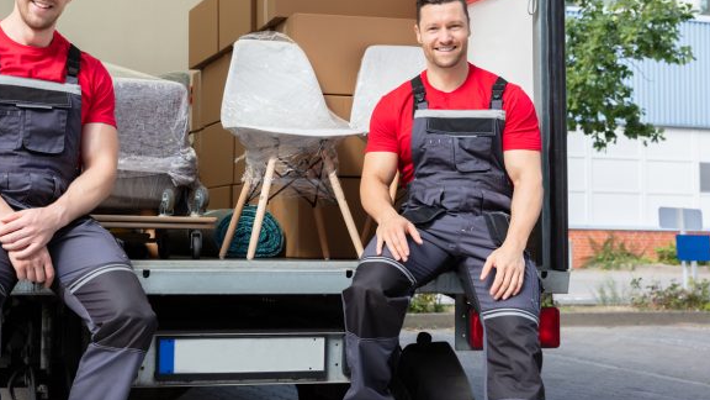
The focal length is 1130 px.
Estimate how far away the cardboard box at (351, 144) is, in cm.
495.3
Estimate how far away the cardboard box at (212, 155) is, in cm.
600.4
